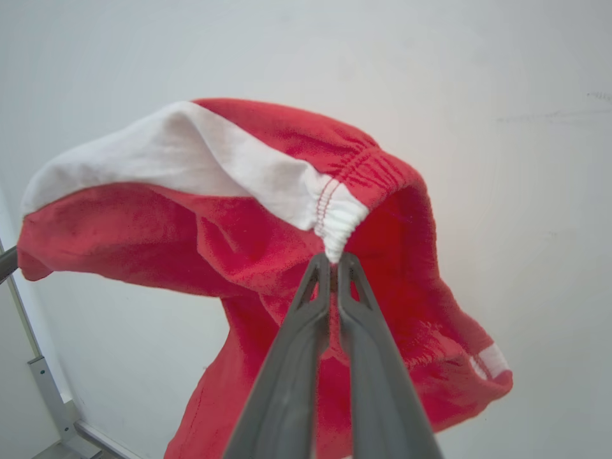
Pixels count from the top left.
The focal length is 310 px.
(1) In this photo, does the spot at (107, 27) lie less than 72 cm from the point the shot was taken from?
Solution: yep
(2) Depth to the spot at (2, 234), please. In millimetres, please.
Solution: That's 691 mm.
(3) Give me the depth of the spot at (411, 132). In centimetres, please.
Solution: About 28.3 cm.
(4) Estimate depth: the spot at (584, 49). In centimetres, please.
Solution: Maybe 20.2 cm.
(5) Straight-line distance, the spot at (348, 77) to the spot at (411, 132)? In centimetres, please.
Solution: Looks like 8.4 cm.
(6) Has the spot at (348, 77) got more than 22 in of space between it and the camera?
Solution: nope
